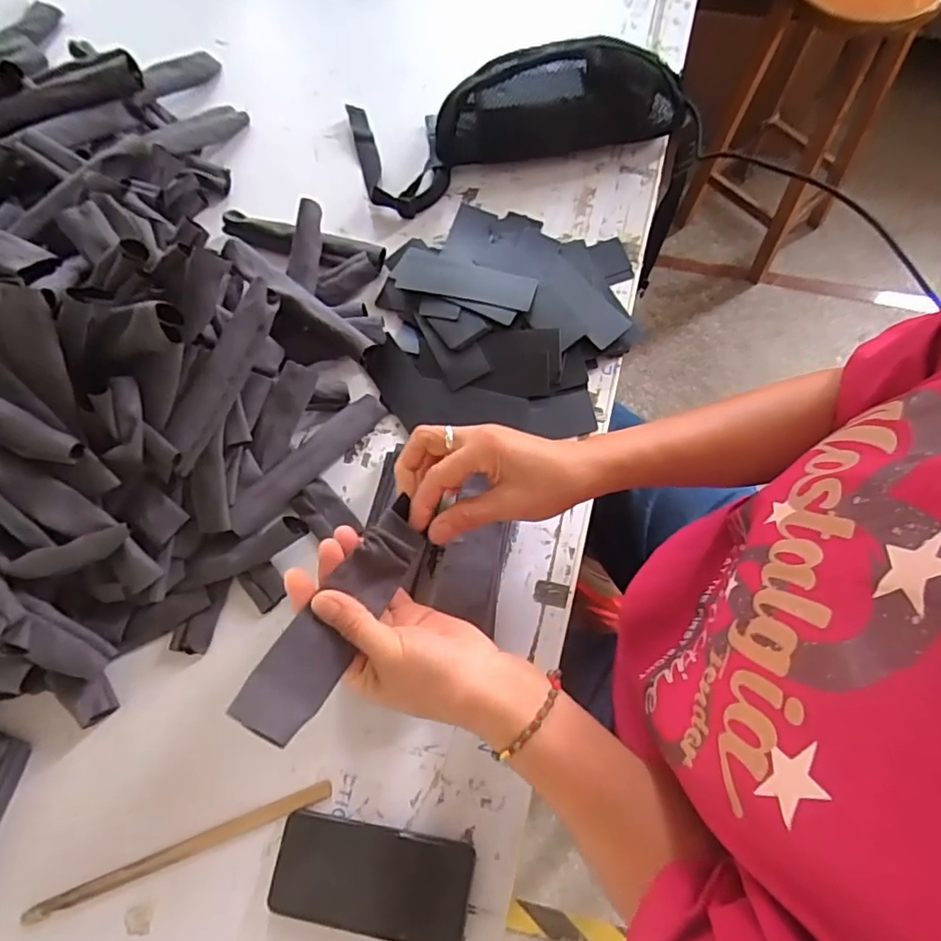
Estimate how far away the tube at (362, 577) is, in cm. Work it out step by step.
Edge pixels: (409, 502), (239, 724)
True size: about 17.8 cm
Apparent size = sqrt((409 - 239)^2 + (724 - 502)^2) = 280 px
Focal length: about 570 px
Depth = focal length * true size / apparent size = 570 * 17.8 / 280 = 36.2 cm
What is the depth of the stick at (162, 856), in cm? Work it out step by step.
Edge pixels: (21, 920), (332, 787)
True size: about 29.2 cm
Apparent size = sqrt((332 - 21)^2 + (920 - 787)^2) = 338 px
Depth = focal length * true size / apparent size = 570 * 29.2 / 338 = 49.2 cm
